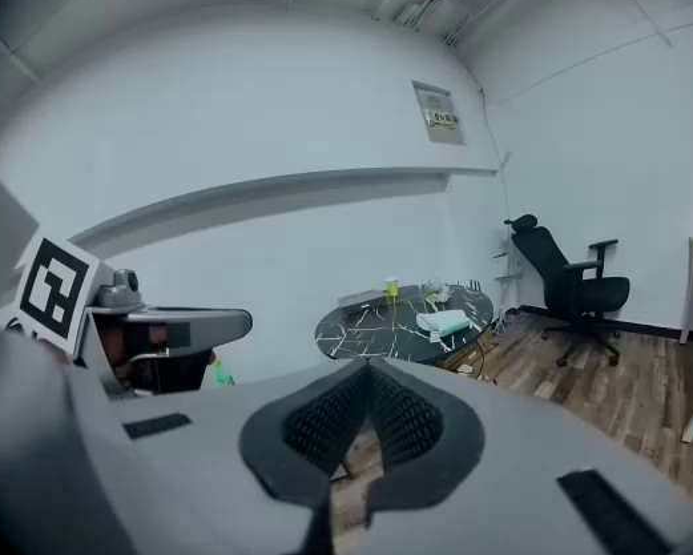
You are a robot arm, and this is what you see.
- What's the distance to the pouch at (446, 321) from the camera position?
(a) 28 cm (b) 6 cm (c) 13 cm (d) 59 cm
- (d)
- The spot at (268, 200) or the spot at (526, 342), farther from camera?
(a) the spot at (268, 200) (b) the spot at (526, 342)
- (b)
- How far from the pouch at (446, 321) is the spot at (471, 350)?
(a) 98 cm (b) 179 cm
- (a)
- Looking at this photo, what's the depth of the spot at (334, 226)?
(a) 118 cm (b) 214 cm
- (a)
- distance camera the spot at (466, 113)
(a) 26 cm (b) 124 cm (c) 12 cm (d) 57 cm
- (b)
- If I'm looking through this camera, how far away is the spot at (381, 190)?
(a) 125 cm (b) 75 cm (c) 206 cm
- (a)
